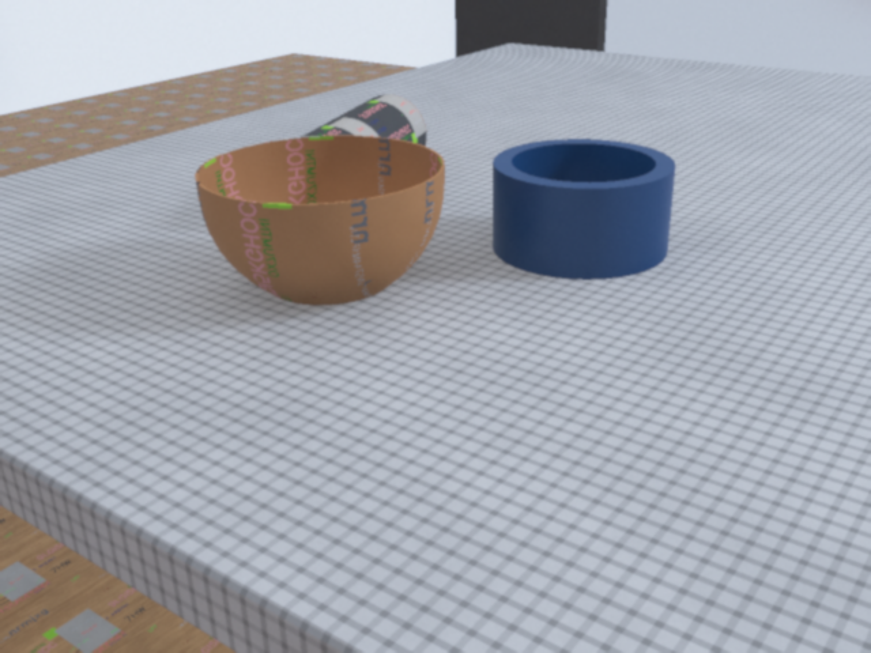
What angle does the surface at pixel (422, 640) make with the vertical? 90°.
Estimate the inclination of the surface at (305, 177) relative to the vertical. 12°.
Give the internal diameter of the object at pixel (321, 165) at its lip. 118mm.
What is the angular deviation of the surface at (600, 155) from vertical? 0°.
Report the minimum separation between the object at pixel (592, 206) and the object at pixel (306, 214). 32mm.
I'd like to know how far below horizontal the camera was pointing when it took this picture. 26°.
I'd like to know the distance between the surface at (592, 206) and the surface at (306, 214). 143mm.
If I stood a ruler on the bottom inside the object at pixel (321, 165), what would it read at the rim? 54mm.
